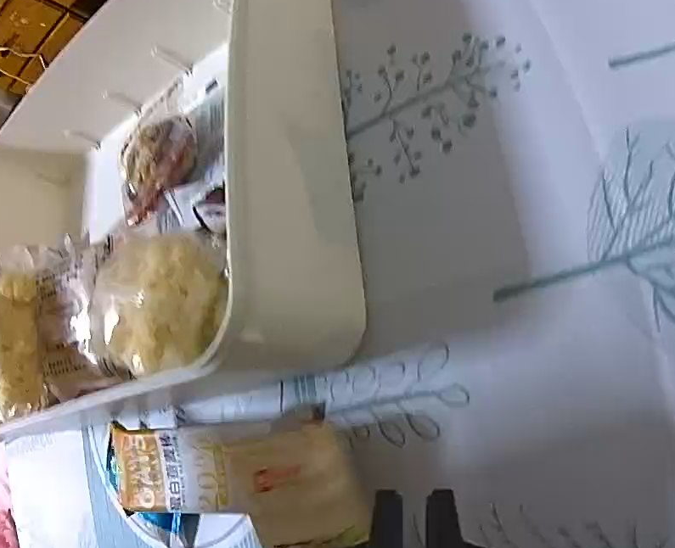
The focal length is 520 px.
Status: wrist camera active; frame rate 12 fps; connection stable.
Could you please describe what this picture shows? The picture shows a white bin holding clear-wrapped food items on a light, botanical-patterned covering, with an orange, white and tan package in front of it.
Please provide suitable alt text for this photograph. A white container of wrapped snacks on a pale cloth with a plant print, with another packaged item lying beside it.
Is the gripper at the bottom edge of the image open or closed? The gripper appears to be slightly open, as there is a narrow gap between its two dark fingers.
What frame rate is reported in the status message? 12 fps
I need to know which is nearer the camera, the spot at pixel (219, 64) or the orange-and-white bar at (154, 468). Of the two, the spot at pixel (219, 64) and the orange-and-white bar at (154, 468), the one nearest the camera is the orange-and-white bar at (154, 468).
